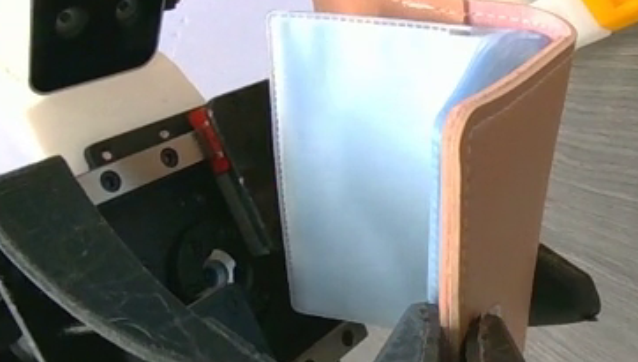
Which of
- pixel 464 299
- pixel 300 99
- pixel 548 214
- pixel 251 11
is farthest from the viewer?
pixel 251 11

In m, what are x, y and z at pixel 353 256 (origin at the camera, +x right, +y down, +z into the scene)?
(0.010, 0.021, 0.210)

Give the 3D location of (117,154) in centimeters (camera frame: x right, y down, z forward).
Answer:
(-5.4, -0.7, 22.9)

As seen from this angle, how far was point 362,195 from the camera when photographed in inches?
7.89

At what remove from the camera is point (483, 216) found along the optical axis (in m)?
0.134

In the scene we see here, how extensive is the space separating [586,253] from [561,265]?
0.489ft

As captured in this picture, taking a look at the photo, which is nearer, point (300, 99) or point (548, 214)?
point (300, 99)

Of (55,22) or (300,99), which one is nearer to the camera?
(300,99)

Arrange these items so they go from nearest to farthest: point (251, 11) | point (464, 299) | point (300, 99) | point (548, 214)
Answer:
1. point (464, 299)
2. point (300, 99)
3. point (548, 214)
4. point (251, 11)

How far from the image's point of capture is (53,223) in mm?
184

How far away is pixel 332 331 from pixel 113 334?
9.7cm

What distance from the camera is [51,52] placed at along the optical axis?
0.220 meters

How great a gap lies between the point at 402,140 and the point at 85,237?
76 millimetres

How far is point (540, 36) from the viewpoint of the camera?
17.4 cm

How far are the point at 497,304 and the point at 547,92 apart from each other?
4.6 centimetres

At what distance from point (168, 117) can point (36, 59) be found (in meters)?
0.038

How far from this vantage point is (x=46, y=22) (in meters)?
0.214

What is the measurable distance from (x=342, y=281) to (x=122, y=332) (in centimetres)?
6.4

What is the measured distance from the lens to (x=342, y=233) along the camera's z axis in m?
0.208

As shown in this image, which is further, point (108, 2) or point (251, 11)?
point (251, 11)

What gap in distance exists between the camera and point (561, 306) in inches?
8.54

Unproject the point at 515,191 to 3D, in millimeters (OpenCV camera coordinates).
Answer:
(40, 2, 152)

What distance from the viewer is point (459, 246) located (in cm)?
12.3
